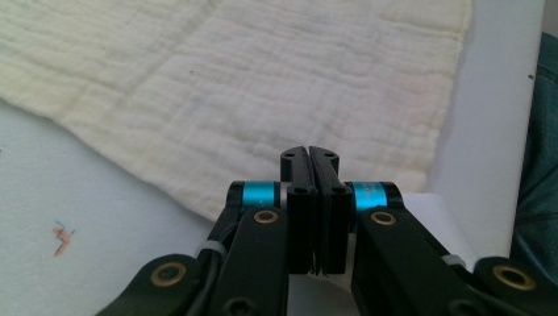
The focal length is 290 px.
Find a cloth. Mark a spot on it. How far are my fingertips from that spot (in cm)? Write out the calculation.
Where the fingertips would meet: pixel (303, 177), depth ≈ 11.4 cm
Cloth: pixel (196, 84), depth ≈ 14.2 cm
Forward = object depth - fingertip depth = 14.2 - 11.4 = 2.8 cm
Right of the fingertips ≈ -5.1 cm
Down from the fingertips ≈ -4.4 cm
Distance = sqrt(forward^2 + right^2 + down^2) = sqrt(2.8^2 + (-5.1)^2 + (-4.4)^2) = 7.3 cm
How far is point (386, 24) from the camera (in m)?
0.166
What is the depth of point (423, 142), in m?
0.129
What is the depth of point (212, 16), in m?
0.167
